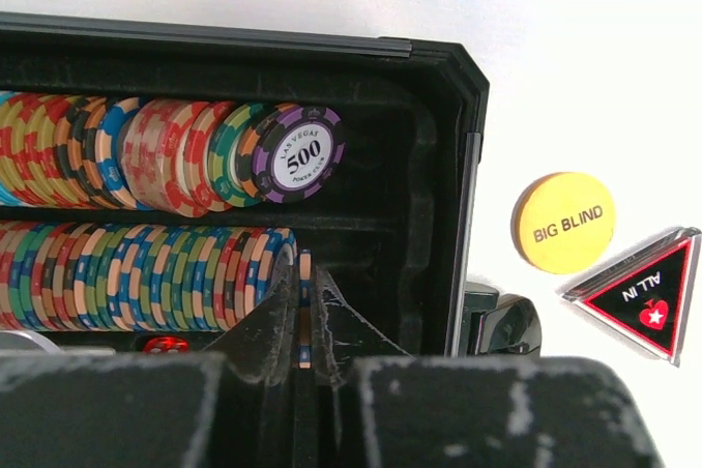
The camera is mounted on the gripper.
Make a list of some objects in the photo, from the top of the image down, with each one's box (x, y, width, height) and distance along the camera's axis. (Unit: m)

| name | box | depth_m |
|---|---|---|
| yellow big blind button | [513, 172, 103, 102] | 0.203 |
| black triangular all-in button | [561, 228, 140, 137] | 0.210 |

